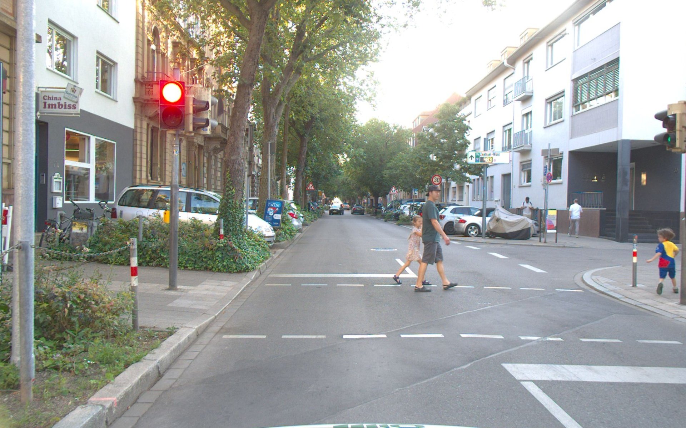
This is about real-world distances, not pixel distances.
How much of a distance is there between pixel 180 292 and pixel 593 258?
39.7 ft

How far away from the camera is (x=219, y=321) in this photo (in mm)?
7486

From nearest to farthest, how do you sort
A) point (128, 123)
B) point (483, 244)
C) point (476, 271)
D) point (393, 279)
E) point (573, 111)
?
point (393, 279)
point (476, 271)
point (483, 244)
point (128, 123)
point (573, 111)

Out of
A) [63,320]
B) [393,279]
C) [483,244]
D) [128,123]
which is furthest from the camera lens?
[128,123]

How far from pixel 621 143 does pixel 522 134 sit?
11.2 metres

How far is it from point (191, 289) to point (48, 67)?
10.4 metres

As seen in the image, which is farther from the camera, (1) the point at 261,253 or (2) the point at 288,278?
(1) the point at 261,253

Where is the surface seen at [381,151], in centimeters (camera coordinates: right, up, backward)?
(369, 630, -6418)

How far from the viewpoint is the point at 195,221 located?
14.5 metres

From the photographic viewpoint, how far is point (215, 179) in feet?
129

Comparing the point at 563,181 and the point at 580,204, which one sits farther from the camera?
the point at 563,181

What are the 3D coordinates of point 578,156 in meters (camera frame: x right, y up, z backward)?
(11.54, 2.59, -28.96)

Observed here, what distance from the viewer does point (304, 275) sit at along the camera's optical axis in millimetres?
12002

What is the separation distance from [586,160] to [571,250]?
454 inches

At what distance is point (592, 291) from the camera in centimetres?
1051

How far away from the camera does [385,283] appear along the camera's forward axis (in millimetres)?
10824

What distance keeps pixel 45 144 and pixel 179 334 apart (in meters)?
12.6

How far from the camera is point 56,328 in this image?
17.5 feet

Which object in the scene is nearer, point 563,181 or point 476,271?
point 476,271

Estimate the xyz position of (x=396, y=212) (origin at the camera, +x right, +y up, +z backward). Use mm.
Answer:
(4151, -133, -49571)

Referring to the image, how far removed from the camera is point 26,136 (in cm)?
426

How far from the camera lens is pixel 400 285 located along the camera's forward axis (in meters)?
10.5

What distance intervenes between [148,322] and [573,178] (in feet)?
86.6
